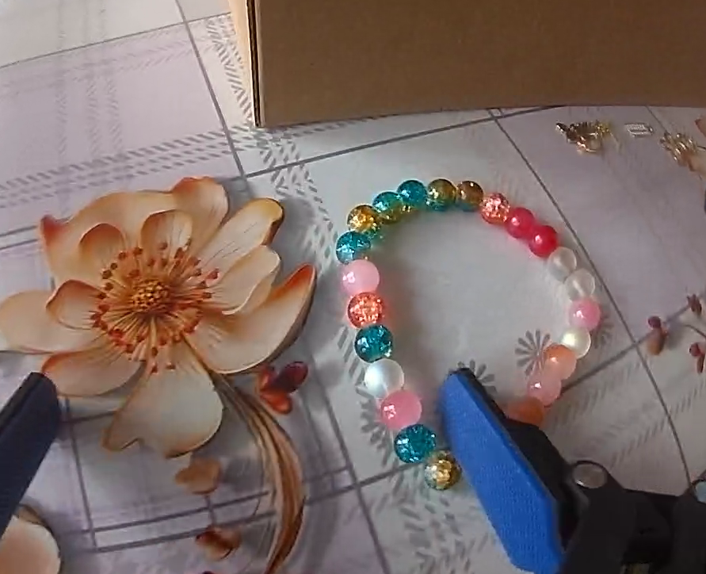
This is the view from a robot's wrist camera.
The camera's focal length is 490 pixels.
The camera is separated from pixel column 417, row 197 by 0.140 m.
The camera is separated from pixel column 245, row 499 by 0.098 m.
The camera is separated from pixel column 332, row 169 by 0.146 m.
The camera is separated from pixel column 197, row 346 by 0.114 m.
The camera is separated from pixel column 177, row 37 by 0.174 m.
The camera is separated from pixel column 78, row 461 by 0.095 m.
